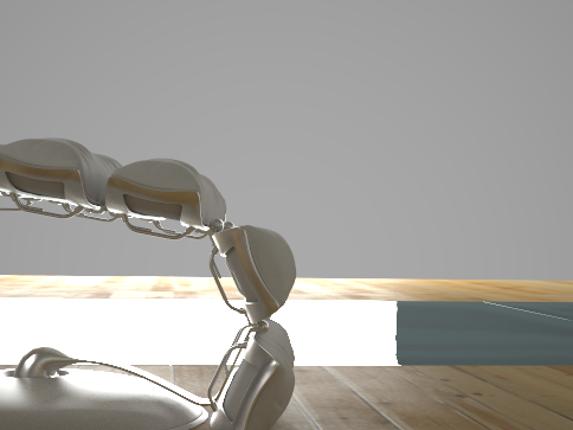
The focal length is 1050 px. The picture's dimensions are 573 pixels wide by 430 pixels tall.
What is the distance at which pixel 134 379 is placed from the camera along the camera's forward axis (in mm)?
1687

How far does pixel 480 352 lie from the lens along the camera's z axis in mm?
2665

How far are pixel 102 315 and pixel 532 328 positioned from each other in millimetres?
1476

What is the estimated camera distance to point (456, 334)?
3.15 meters

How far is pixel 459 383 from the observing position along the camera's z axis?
209 cm

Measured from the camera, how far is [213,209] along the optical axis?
5.35 ft

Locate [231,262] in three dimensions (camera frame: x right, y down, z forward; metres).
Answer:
(-0.07, 0.06, 1.42)

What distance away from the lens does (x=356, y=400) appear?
6.04ft

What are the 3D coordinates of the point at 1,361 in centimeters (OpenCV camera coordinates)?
(-63, 33, 232)

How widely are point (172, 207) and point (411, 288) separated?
15.7 feet

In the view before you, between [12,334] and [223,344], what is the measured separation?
24.9 inches

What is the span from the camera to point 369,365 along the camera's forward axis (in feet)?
7.75

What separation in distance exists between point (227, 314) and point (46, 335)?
1014 mm

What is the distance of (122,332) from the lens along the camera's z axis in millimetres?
3076

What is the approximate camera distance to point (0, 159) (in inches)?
54.0

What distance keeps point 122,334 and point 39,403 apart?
1.54 meters

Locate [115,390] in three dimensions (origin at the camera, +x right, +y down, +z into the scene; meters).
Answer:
(-0.26, 0.26, 1.57)
